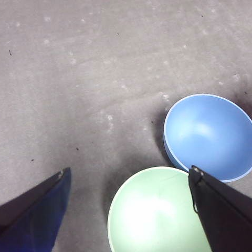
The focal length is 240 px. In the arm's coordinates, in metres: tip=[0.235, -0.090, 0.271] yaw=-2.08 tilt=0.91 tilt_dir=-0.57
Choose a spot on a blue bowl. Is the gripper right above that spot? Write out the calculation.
Blue bowl: pixel (211, 135)
Going straight down, the gripper lands at: (119, 231)
Error right in the image: about 0.169 m
Error up in the image: about 0.168 m
Image right, in the arm's axes = (cos(yaw), sin(yaw)) = (cos(-2.08), sin(-2.08)) = (-0.487, -0.873)
Image up, in the arm's axes = (-sin(yaw), cos(yaw)) = (0.873, -0.487)
Move = error right * image right + error up * image up = 0.169 * (-0.487, -0.873) + 0.168 * (0.873, -0.487) = (0.064, -0.229) m
New position = tip + move = (0.235, -0.090) + (0.064, -0.229) = (0.299, -0.319) m
Length of the move = sqrt(0.064^2 + (-0.229)^2) = 0.238 m
Lined up (within 0.02 m)? 0.238 >= 0.02, so no
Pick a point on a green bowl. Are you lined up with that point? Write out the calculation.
Green bowl: pixel (158, 213)
Going straight down, the gripper lands at: (119, 231)
Error right in the image: about 0.061 m
Error up in the image: about 0.032 m
Image right, in the arm's axes = (cos(yaw), sin(yaw)) = (cos(-2.08), sin(-2.08)) = (-0.487, -0.873)
Image up, in the arm's axes = (-sin(yaw), cos(yaw)) = (0.873, -0.487)
Move = error right * image right + error up * image up = 0.061 * (-0.487, -0.873) + 0.032 * (0.873, -0.487) = (-0.002, -0.069) m
New position = tip + move = (0.235, -0.090) + (-0.002, -0.069) = (0.233, -0.159) m
Length of the move = sqrt((-0.002)^2 + (-0.069)^2) = 0.069 m
Lined up (within 0.02 m)? 0.069 >= 0.02, so no
